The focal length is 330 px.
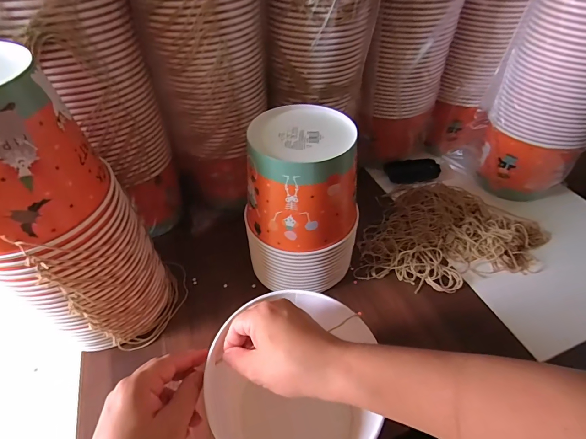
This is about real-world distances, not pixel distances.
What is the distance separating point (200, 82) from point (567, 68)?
0.525 metres

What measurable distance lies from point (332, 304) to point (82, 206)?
27.2 cm

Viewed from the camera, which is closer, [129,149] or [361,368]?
[361,368]

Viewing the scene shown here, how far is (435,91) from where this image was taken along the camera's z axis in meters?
0.625

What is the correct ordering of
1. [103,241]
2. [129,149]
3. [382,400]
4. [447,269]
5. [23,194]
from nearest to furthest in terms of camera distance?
1. [382,400]
2. [23,194]
3. [103,241]
4. [129,149]
5. [447,269]

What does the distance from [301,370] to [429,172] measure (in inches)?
22.86

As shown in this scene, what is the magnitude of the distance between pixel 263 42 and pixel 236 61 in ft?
0.231

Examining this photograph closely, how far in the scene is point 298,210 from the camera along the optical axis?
1.261ft

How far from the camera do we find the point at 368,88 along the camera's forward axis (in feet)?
1.862

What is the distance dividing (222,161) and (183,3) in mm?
222

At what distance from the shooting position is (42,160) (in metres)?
0.284

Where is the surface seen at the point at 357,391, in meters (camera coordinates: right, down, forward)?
(0.046, 0.124, 0.235)

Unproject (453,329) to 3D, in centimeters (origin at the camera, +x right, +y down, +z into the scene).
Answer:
(23.3, 16.1, 47.7)

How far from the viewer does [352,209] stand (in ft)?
1.440

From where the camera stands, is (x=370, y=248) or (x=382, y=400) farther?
(x=370, y=248)

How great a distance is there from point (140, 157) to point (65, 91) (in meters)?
0.123

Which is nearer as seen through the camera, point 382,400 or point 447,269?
point 382,400

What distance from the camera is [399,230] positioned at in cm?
56.9

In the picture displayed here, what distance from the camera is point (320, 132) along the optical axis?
405 mm

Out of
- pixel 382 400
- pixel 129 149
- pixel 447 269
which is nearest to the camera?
pixel 382 400

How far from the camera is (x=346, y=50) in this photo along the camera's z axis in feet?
1.612

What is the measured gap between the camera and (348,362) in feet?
0.788

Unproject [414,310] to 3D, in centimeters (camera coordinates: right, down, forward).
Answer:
(18.2, 13.6, 49.1)
